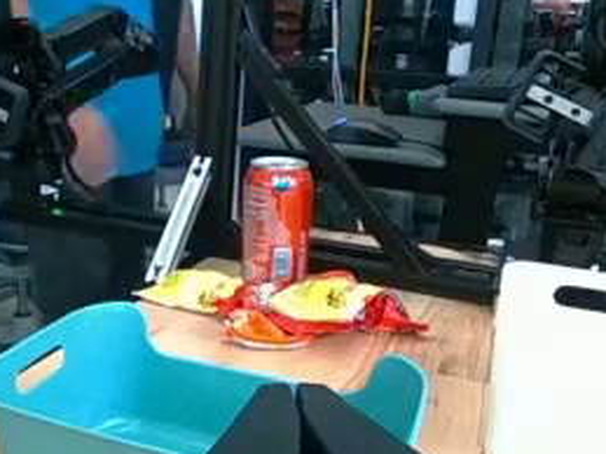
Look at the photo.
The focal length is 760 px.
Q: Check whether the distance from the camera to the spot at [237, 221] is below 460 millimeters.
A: Nope.
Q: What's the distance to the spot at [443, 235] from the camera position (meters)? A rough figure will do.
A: Roughly 1.21 meters from the viewpoint.
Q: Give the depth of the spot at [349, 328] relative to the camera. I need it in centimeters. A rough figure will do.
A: Roughly 65 centimeters.
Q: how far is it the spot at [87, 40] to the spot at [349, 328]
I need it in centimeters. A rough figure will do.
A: Approximately 47 centimeters.
